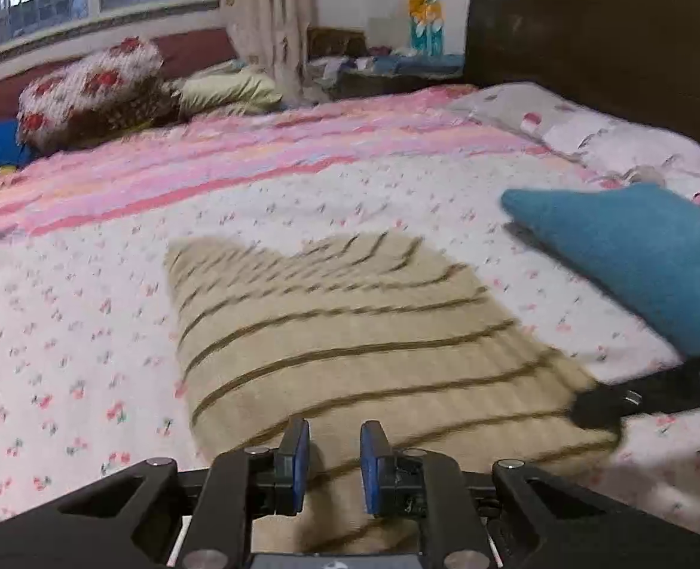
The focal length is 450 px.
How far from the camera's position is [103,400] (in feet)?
0.823

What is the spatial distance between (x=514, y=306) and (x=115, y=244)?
0.429 m

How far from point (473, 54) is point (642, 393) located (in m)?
1.614

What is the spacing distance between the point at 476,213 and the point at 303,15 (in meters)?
1.966

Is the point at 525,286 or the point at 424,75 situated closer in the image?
the point at 525,286

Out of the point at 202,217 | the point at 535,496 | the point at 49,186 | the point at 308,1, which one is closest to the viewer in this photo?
the point at 535,496

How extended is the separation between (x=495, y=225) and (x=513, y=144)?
47.5cm

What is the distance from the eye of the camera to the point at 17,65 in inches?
60.14

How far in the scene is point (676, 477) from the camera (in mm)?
197

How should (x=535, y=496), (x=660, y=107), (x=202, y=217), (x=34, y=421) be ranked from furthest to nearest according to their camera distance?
(x=660, y=107)
(x=202, y=217)
(x=34, y=421)
(x=535, y=496)

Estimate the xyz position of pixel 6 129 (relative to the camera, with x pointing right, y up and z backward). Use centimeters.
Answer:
(-142.3, 69.6, -136.7)

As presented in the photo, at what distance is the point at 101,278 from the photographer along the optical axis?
39.7 cm

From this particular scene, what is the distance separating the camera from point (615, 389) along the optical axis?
0.147 metres

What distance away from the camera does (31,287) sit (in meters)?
0.382

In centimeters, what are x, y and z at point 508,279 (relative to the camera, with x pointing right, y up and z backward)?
(14.3, 0.6, -38.3)

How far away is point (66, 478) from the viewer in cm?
19.2

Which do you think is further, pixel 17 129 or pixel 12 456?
pixel 17 129

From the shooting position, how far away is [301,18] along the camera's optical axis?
194.6cm

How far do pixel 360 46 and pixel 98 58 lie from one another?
1.218 m

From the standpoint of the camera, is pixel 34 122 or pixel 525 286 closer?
pixel 525 286

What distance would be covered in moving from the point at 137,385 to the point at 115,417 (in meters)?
0.031

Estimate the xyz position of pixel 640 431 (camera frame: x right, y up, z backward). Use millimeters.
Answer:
(191, -91, -232)

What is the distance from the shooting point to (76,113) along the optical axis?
1295mm
